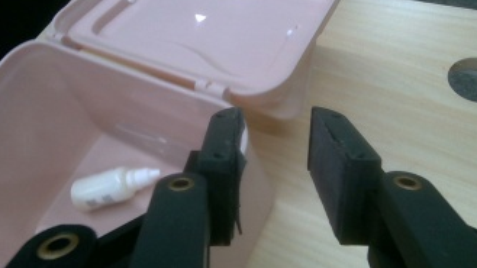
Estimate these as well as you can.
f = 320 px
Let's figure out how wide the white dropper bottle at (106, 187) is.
29 mm.
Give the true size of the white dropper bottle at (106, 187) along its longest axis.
83 mm.
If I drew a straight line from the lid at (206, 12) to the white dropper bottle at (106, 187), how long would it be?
180 mm.
